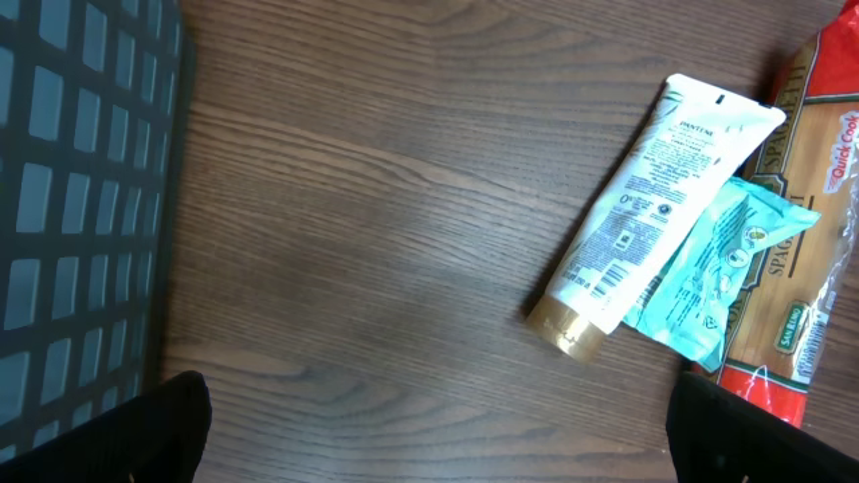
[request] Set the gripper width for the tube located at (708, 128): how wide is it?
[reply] around 0.061 meters
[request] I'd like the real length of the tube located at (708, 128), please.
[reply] around 0.209 meters
